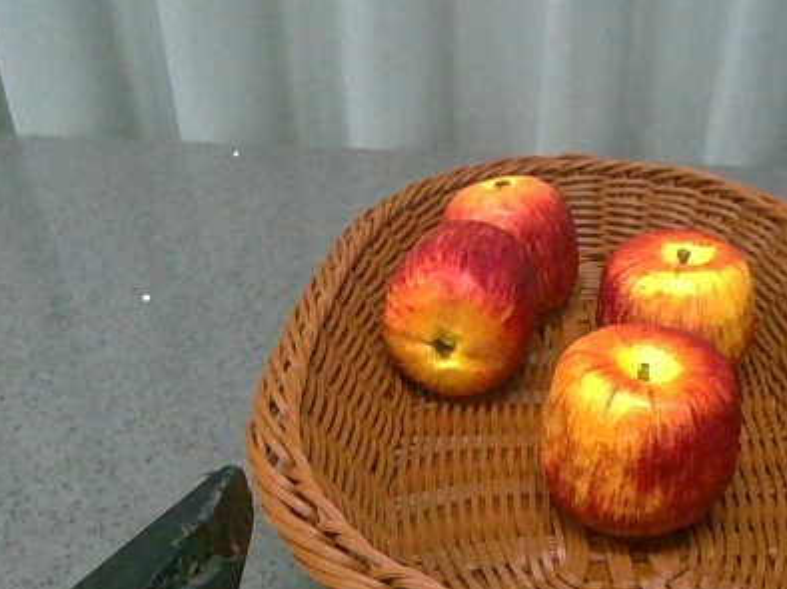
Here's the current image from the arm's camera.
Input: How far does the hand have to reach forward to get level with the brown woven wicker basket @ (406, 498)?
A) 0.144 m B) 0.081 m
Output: A
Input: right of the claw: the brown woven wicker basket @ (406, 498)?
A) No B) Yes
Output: A
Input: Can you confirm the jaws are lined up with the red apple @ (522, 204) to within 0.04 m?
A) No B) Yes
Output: A
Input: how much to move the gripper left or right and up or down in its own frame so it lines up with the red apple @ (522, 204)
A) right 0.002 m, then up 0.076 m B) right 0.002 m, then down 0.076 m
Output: B
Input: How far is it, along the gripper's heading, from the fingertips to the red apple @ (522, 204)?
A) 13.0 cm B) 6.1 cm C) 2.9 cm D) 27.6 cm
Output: D
